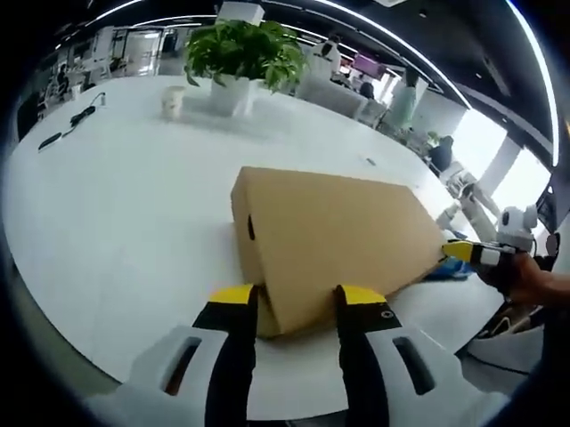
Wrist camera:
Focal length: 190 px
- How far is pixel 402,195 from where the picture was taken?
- 249 millimetres
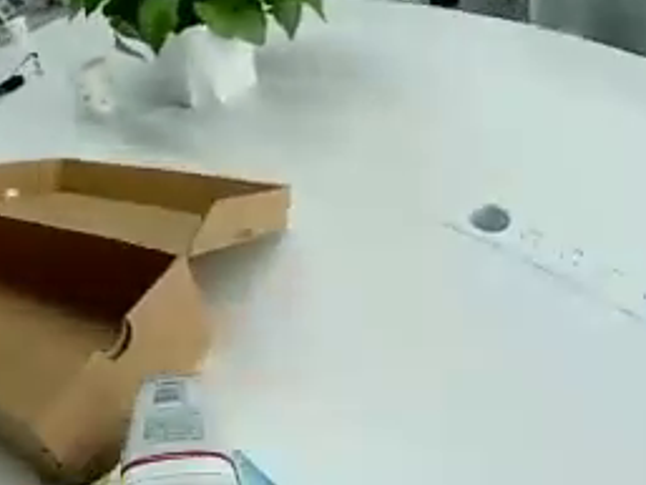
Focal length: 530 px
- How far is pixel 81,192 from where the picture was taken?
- 564 millimetres
